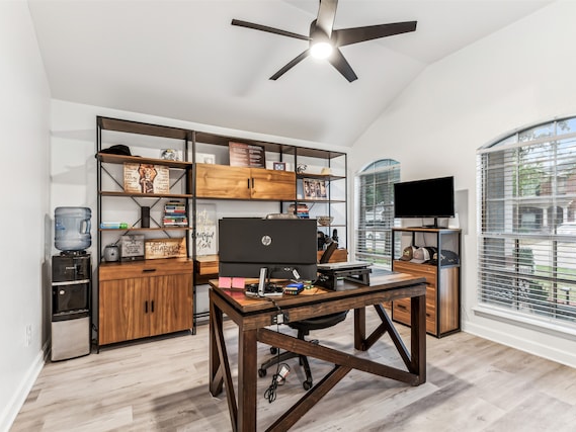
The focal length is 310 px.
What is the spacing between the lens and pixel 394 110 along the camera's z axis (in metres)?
4.38

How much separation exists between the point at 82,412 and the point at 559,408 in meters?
3.23

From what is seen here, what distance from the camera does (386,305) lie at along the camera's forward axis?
405 centimetres

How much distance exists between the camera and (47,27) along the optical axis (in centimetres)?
264

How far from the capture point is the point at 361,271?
83.3 inches

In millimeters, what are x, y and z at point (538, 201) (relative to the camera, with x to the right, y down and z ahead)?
(2467, -139, 2944)

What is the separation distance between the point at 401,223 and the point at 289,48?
2.65m

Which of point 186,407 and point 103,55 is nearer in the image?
point 186,407

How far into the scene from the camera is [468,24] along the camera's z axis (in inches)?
123

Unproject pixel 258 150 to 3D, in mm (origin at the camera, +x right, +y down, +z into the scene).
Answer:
(-394, -890, 4150)

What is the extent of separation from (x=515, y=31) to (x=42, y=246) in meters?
5.06

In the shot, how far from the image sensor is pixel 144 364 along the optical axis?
2761mm

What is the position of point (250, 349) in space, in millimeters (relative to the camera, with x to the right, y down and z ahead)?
(-199, 714, 1638)

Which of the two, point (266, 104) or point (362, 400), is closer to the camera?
point (362, 400)

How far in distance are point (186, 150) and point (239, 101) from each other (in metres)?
0.90

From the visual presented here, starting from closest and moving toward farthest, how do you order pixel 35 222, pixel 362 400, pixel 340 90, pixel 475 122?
pixel 362 400 → pixel 35 222 → pixel 475 122 → pixel 340 90

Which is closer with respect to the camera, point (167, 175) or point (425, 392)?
point (425, 392)

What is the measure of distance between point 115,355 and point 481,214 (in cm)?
406

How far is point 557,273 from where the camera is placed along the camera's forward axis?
2.83 m

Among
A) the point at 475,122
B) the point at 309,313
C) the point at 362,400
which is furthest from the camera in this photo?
the point at 475,122

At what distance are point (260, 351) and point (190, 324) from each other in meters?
0.91

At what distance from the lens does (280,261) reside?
1885mm

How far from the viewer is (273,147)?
4340 millimetres
